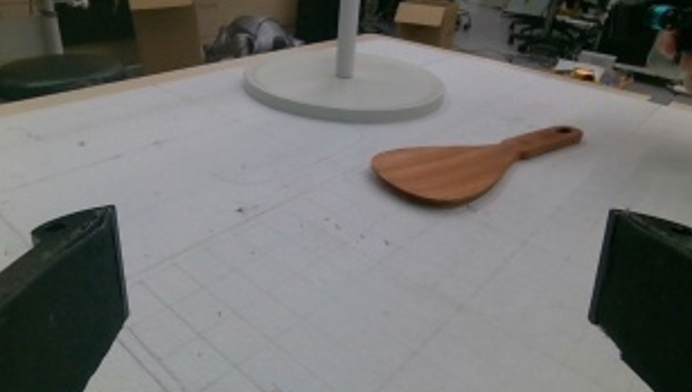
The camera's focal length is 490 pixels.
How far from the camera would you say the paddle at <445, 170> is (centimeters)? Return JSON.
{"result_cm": 35}
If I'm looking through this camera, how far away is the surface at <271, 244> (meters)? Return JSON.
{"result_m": 0.27}
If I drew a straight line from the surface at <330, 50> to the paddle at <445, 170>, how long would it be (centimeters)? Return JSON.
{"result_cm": 34}
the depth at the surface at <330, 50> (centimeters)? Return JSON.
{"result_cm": 63}
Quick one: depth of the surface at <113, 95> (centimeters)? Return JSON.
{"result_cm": 45}
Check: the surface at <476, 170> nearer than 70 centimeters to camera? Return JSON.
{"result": true}
